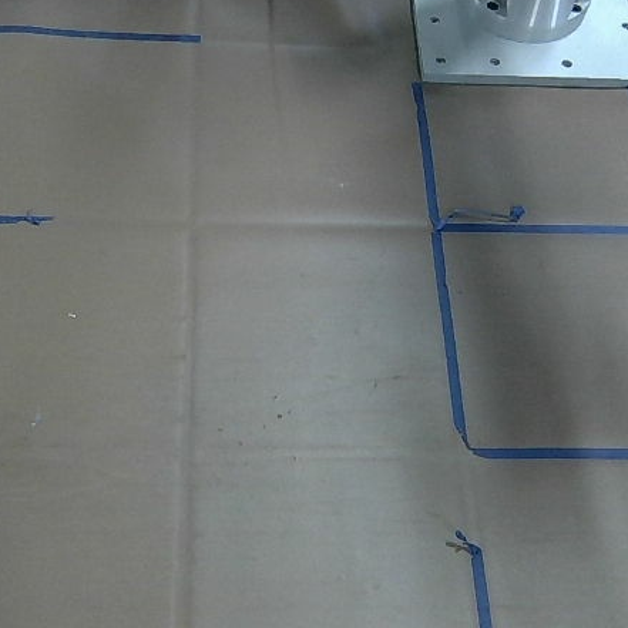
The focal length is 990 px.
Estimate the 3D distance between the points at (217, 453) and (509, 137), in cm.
46.7
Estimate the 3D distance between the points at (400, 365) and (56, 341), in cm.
31.5
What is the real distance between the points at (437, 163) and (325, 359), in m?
0.261
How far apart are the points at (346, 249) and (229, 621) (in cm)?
36.9
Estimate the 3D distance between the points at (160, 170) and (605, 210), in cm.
45.1
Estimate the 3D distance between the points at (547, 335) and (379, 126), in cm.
28.5
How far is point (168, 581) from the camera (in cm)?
79.9
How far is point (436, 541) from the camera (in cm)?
82.6
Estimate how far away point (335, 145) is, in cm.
103.0
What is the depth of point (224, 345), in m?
0.901
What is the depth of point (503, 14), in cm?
108.5
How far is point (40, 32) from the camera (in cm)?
108.6
